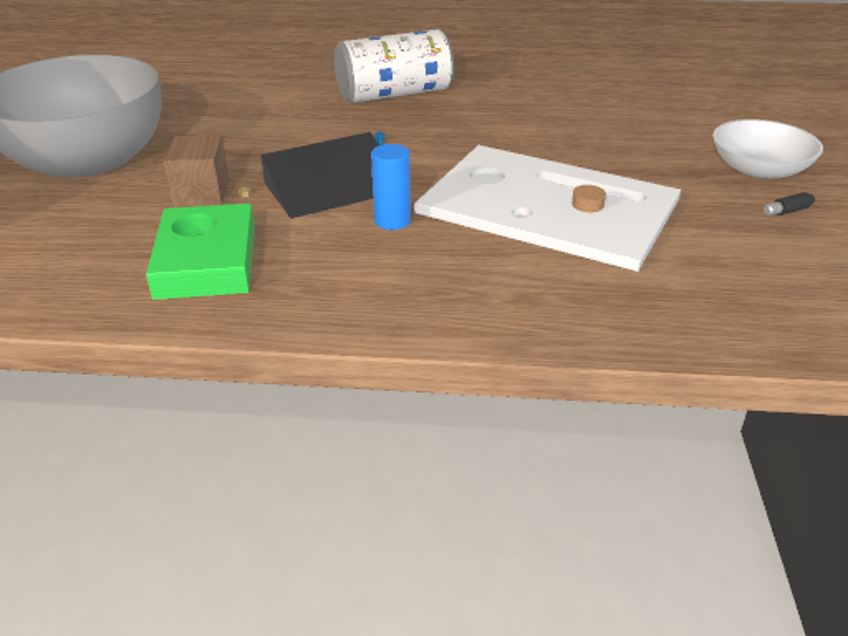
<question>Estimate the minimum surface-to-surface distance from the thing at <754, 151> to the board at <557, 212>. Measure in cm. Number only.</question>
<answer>6.5</answer>
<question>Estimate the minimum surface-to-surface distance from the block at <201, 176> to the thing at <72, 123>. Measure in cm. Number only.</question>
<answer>4.1</answer>
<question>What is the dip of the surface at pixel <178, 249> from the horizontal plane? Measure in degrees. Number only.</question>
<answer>0</answer>
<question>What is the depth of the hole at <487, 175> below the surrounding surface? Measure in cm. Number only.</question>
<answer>0.6</answer>
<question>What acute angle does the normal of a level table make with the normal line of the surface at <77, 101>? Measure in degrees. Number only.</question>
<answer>60</answer>
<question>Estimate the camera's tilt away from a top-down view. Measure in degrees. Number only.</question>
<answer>53</answer>
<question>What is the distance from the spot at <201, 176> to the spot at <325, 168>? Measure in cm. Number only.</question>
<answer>11.1</answer>
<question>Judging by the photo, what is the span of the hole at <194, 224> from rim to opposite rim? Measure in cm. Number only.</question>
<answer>3.6</answer>
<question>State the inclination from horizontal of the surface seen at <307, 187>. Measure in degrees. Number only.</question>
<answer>21</answer>
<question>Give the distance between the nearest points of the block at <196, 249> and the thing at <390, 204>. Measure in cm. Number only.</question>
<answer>10.2</answer>
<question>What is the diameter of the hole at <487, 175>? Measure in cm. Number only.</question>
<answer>3.2</answer>
